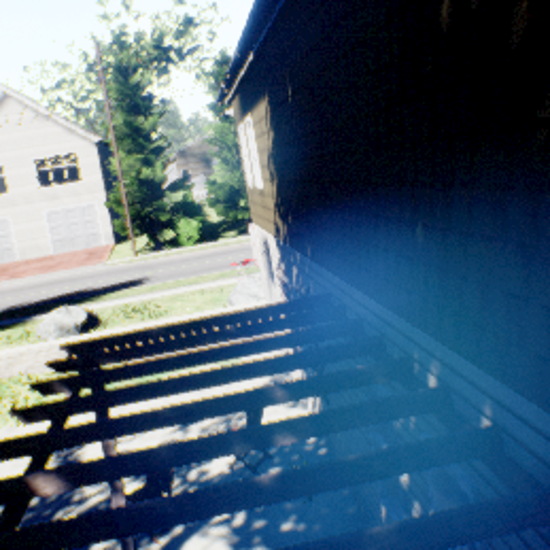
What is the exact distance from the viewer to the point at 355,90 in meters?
5.85

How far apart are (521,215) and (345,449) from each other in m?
7.35

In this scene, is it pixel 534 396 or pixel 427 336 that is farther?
pixel 427 336

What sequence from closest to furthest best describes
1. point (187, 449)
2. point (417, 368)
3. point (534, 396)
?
point (534, 396) → point (187, 449) → point (417, 368)

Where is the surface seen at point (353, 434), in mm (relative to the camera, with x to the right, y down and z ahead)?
(1038, 2079, 9239)

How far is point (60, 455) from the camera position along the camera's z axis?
13.8m

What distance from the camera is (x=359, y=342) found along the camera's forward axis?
653 cm

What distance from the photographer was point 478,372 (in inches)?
172

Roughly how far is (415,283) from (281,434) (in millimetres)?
1534

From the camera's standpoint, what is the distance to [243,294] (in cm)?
2092

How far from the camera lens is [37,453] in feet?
17.9

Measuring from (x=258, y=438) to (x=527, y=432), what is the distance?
6.02ft

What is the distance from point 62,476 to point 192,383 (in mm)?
1832

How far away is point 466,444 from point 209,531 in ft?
21.9

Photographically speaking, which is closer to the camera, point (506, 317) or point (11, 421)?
point (506, 317)

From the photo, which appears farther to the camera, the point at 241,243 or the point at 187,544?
the point at 241,243

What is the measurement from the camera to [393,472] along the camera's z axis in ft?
13.6

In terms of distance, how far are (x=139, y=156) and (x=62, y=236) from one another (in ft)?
31.7

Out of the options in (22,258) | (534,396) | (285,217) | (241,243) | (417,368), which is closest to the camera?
(534,396)

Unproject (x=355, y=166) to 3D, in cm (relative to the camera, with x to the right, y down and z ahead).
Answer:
(76, -104, 637)

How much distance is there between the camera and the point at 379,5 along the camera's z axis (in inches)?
189

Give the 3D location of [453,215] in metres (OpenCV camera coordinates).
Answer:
(1.11, -0.38, 4.24)

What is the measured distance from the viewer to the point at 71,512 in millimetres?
11266
